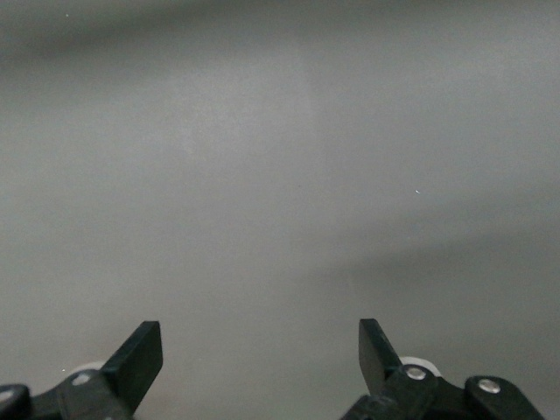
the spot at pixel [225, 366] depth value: 62.0 centimetres
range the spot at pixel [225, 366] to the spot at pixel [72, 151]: 46.3 centimetres
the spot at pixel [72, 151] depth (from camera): 57.2 centimetres
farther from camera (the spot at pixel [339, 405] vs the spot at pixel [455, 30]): the spot at pixel [339, 405]
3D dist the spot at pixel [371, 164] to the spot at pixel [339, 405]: 44.0 centimetres
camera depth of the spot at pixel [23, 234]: 60.1 centimetres
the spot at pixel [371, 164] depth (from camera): 54.9 centimetres
